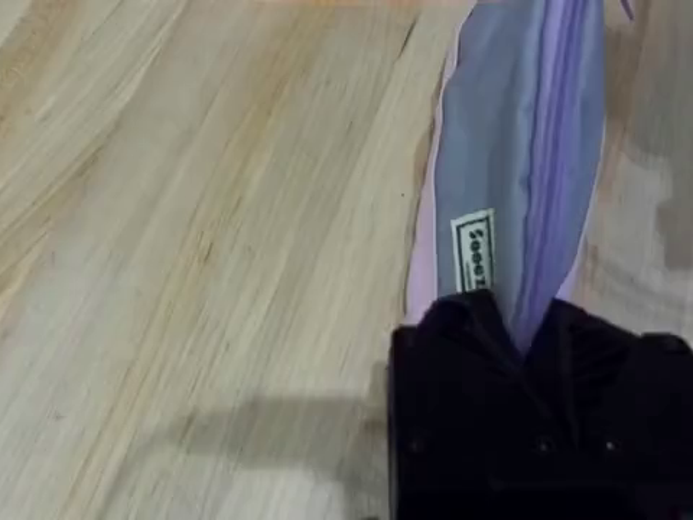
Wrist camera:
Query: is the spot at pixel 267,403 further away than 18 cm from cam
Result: yes
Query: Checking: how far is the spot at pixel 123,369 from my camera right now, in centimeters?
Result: about 25.8 cm
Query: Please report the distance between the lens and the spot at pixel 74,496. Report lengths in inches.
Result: about 9.5 in
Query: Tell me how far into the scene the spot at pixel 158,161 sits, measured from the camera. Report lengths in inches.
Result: about 11.7 in
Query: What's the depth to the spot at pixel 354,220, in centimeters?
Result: about 27.8 cm
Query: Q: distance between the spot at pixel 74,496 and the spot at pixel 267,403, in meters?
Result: about 0.092 m
